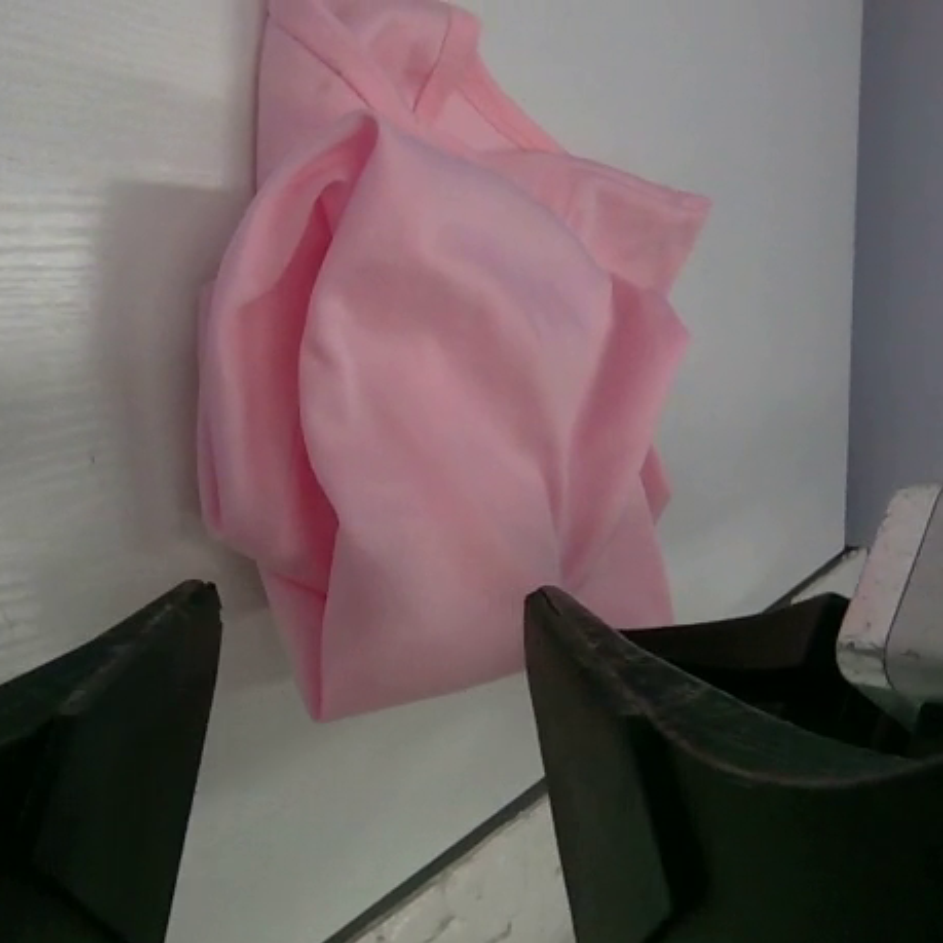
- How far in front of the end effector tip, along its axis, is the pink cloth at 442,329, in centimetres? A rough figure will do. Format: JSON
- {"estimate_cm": 10}
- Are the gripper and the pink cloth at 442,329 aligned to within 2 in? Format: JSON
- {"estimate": true}
